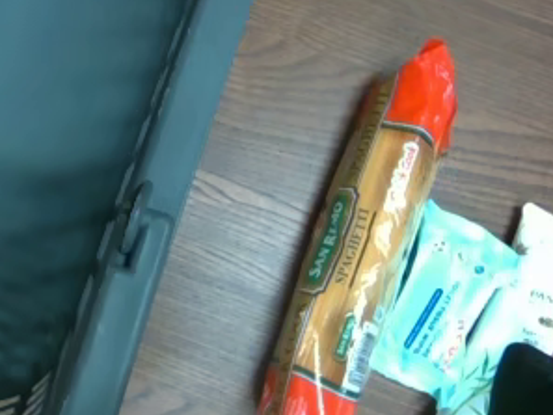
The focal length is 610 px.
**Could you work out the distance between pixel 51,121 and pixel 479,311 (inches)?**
Best guess: 13.0 inches.

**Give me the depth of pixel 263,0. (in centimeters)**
Approximately 48.3 centimeters.

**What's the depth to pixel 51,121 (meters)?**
0.411 meters.

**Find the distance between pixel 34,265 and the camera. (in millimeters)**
Roughly 400 millimeters from the viewpoint.

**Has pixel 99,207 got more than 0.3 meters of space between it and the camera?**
yes

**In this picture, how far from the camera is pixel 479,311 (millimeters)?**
It's 460 millimeters away.

